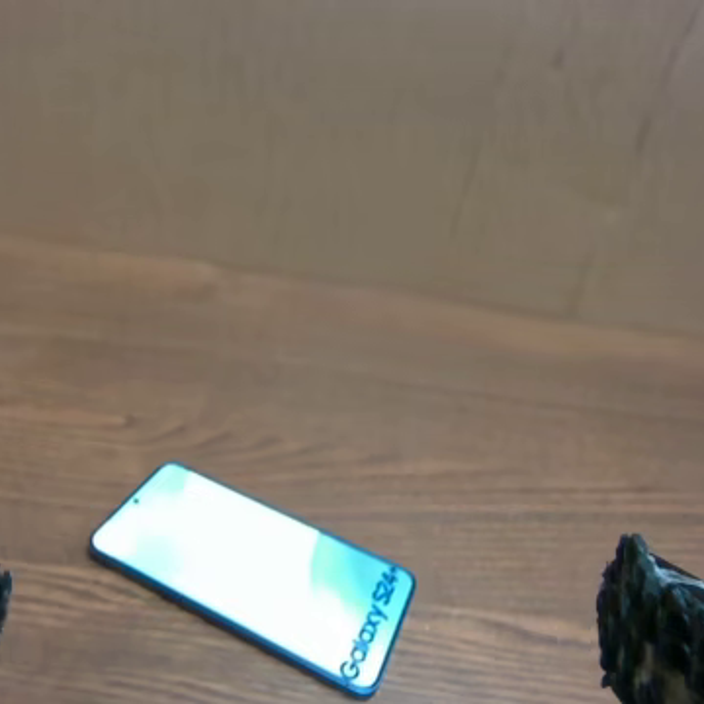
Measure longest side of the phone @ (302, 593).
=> 15.5 cm
